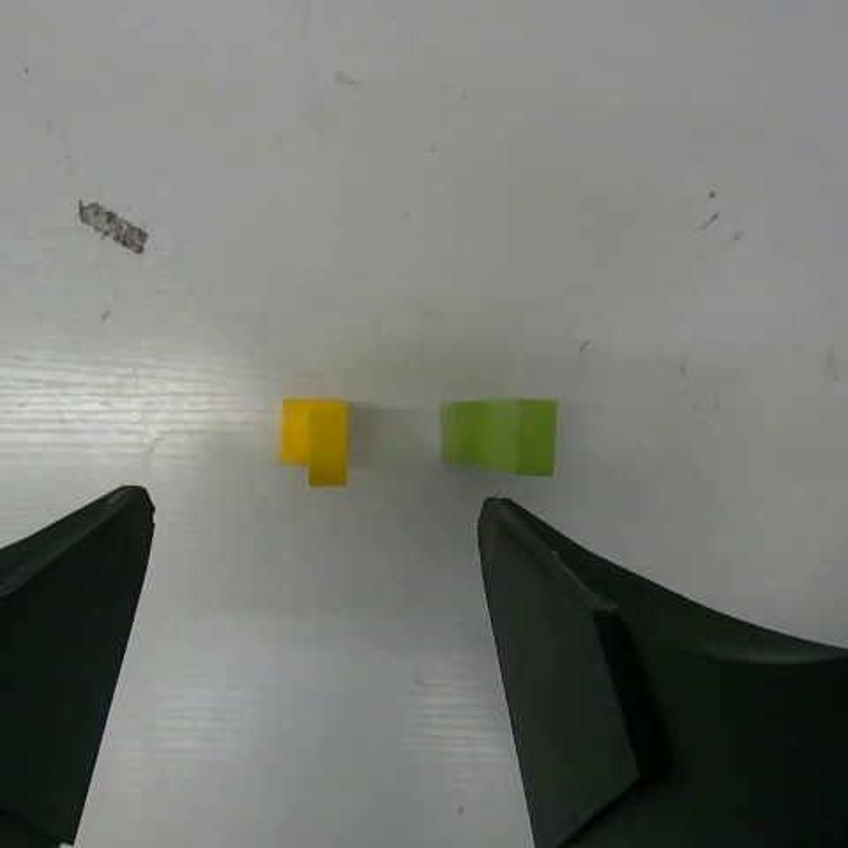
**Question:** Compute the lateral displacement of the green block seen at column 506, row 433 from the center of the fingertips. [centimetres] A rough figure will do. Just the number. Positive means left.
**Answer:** -6

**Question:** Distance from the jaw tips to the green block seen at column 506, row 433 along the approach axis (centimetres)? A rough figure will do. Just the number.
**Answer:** 7

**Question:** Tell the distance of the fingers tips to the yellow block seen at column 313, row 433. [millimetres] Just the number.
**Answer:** 120

